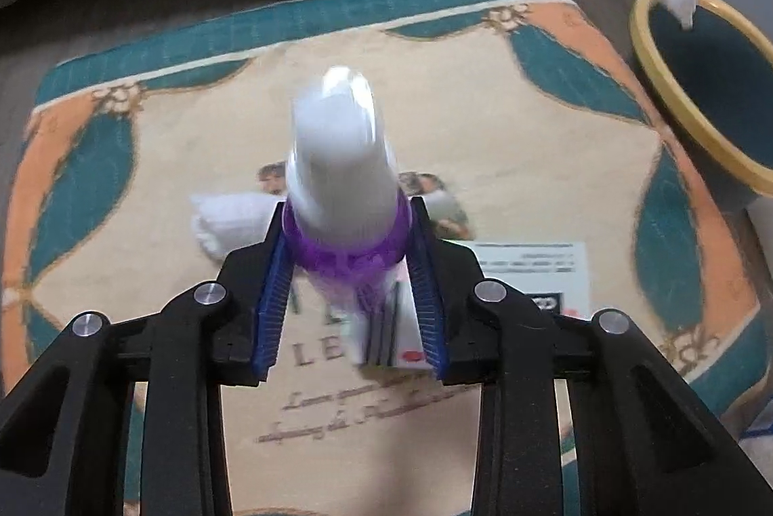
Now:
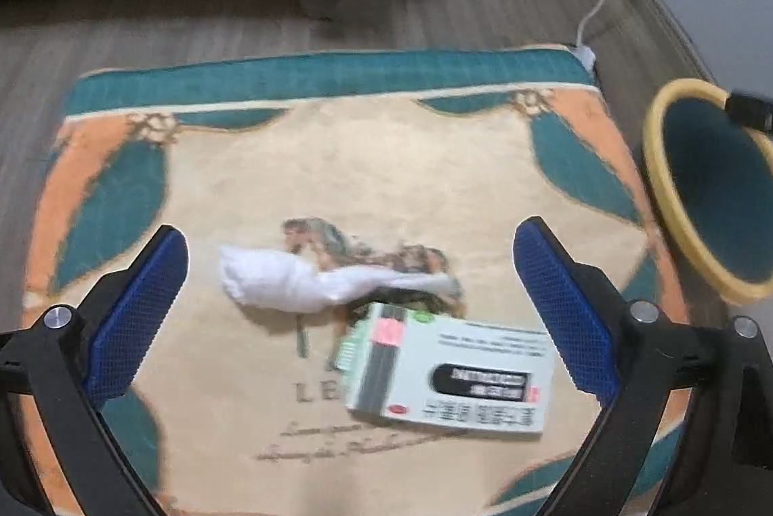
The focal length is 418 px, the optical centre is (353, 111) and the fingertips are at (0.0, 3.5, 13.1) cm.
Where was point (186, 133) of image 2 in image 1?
[151, 98]
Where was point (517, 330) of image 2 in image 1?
[539, 245]
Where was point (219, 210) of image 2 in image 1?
[191, 169]
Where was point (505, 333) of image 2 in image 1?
[525, 251]
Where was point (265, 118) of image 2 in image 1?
[231, 71]
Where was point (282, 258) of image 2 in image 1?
[258, 199]
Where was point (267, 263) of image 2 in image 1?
[241, 205]
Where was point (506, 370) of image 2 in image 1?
[533, 293]
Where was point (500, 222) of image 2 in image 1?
[497, 137]
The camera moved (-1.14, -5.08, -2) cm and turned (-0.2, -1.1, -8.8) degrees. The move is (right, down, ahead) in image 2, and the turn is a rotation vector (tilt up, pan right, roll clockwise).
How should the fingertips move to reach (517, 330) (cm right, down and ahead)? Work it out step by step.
Match in image 1: (539, 245)
Lens distortion: too large to triangulate
Depth ≈ 22.1 cm
Right of the camera ≈ 10.3 cm
Down from the camera ≈ 13.7 cm
Offset = (right, down, depth) − fingertips = (10.3, 13.7, 22.1) − (0.0, 3.5, 13.1) = (10.3, 10.2, 9.0) cm
Between the fingers? no
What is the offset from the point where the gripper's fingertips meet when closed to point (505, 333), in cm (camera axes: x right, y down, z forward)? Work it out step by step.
Match in image 1: (525, 251)
Lens distortion: too large to triangulate
Depth ≈ 22.0 cm
Right of the camera ≈ 9.4 cm
Down from the camera ≈ 13.8 cm
Offset = (right, down, depth) − fingertips = (9.4, 13.8, 22.0) − (0.0, 3.5, 13.1) = (9.4, 10.3, 8.9) cm
Between the fingers? no
